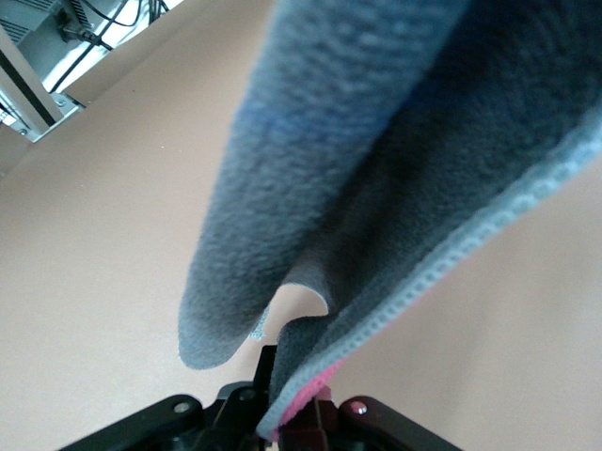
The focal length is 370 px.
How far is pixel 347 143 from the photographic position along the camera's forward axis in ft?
0.266

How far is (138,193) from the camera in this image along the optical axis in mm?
450

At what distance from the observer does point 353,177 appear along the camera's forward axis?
0.314 ft

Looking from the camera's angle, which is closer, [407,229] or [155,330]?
[407,229]

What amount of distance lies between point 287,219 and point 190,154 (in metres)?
0.423

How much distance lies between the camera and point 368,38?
0.063 m

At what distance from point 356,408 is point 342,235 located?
0.066 metres

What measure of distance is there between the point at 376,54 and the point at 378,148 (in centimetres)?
3.5

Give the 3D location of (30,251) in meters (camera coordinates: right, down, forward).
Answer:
(-0.305, 0.024, 0.404)

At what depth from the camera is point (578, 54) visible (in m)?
0.063

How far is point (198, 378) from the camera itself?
0.385 metres

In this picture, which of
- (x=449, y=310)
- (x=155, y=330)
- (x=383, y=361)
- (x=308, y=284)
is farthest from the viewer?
(x=449, y=310)

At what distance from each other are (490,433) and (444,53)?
46.9 cm

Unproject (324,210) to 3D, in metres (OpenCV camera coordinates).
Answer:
(0.006, -0.005, 0.101)

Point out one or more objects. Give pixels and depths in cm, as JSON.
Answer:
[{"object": "towel", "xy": [376, 169], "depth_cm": 11.0}]

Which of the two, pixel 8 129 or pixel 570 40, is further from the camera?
pixel 8 129

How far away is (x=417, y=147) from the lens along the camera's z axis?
9.8 centimetres

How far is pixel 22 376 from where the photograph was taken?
0.361 meters
